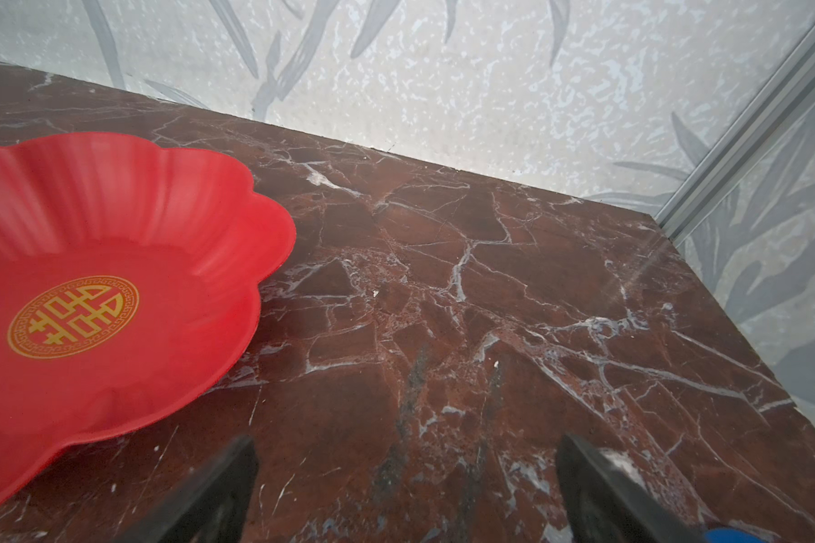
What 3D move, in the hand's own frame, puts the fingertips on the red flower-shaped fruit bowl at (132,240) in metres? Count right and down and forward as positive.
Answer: -0.203, -0.004, +0.159
